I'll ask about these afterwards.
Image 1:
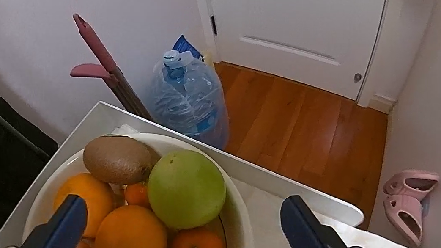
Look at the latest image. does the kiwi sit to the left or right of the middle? left
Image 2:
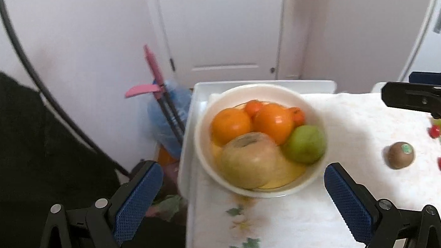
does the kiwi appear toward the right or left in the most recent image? right
